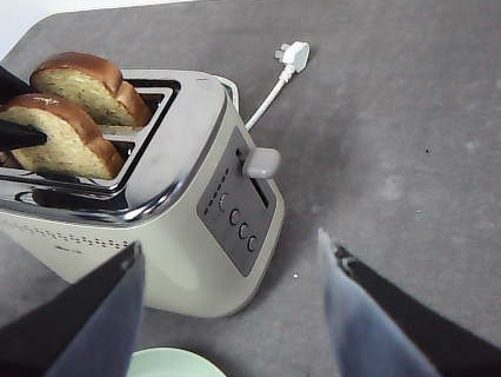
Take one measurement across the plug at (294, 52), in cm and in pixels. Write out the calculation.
Physical size ≈ 3.8 cm
Opposite edges: (282, 44), (306, 61)
Apparent size = √((306 − 282)² + (61 − 44)²) = 29 px
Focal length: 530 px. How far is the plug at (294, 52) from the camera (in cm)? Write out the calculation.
Depth = focal length × physical size ÷ apparent size = 530 × 3.8 ÷ 29 = 69.4 cm
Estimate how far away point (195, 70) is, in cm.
76.8
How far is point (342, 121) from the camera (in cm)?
59.8
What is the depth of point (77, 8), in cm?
102.9
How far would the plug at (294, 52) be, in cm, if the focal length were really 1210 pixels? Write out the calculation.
Depth = focal length × physical size ÷ apparent size = 1210 × 3.8 ÷ 29 = 158.6 cm
